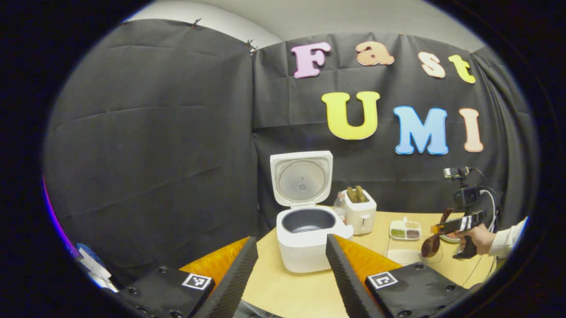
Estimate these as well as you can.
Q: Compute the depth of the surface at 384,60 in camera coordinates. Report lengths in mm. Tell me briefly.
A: The distance between the lens and the surface at 384,60 is 739 mm.
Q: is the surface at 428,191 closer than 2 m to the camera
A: Yes.
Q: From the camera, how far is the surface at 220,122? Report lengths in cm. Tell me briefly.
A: The surface at 220,122 lies at roughly 95.5 cm from the camera.
